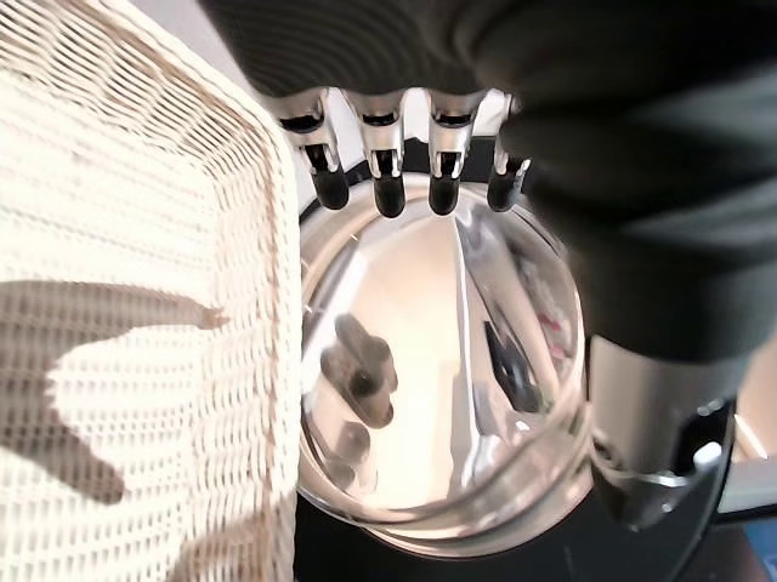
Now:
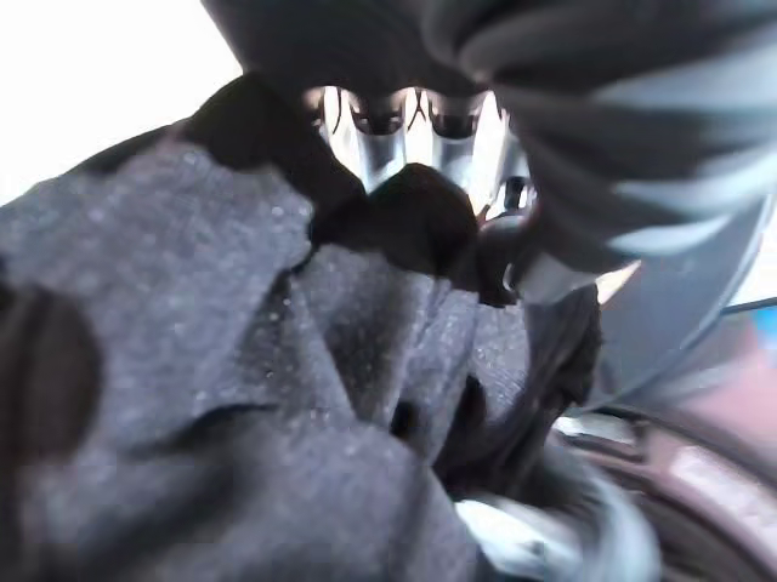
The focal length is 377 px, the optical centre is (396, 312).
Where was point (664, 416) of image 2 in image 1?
out of view
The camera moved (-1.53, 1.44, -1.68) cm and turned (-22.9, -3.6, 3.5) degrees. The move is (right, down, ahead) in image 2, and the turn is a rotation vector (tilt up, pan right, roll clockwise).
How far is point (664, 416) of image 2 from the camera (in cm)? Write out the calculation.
Same point in image 1: out of view, so can't triangulate
Depth: about 28.1 cm
